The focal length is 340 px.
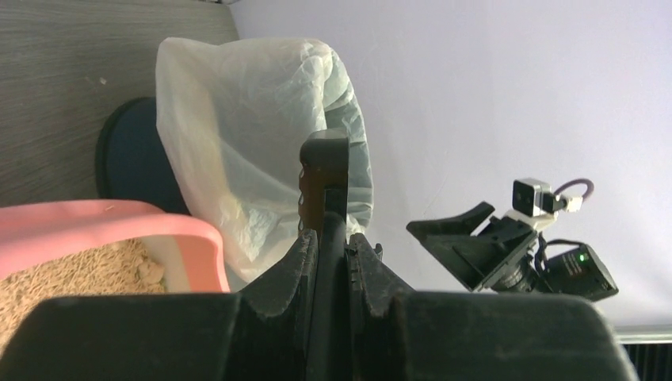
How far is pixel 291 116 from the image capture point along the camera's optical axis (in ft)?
1.002

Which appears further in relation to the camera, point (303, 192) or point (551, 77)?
point (551, 77)

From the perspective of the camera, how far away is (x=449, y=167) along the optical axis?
807 mm

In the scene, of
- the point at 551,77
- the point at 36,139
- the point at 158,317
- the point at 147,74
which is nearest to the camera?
the point at 158,317

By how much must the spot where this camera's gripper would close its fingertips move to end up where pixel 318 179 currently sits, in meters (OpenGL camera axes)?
(-0.006, 0.024, -0.025)

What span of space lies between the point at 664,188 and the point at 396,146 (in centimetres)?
59.1

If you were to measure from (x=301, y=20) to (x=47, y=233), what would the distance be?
25.95 inches

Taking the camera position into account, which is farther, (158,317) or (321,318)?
(321,318)

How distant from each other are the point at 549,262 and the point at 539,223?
0.061 meters

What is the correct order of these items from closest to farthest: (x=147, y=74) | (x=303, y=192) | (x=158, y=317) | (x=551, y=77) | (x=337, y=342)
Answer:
(x=158, y=317) < (x=337, y=342) < (x=303, y=192) < (x=147, y=74) < (x=551, y=77)

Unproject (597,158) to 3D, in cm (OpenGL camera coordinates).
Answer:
(57.2, 7.5, -74.1)

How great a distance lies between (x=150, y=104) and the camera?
0.453 metres

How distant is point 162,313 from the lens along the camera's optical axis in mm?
33

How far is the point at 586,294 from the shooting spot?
1.297 feet

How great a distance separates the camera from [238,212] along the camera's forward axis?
315mm

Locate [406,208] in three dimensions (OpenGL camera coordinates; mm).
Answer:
(179, -40, -874)

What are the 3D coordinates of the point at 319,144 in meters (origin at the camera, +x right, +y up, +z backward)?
(-0.008, 0.025, -0.178)

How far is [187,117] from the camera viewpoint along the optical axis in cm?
32.6

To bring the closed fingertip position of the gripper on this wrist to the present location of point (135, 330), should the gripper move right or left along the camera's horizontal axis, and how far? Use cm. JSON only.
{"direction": "left", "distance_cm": 1.6}

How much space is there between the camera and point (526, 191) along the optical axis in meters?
0.418

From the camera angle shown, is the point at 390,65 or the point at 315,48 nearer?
the point at 315,48

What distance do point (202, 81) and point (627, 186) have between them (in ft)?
2.926

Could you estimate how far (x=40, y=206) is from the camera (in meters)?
0.231

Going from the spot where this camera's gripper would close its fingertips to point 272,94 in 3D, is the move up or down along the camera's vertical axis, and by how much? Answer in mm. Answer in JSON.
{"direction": "up", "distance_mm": 107}

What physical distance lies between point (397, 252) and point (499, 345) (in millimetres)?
931

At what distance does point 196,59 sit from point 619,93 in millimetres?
789

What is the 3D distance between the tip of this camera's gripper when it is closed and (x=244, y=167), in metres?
0.191
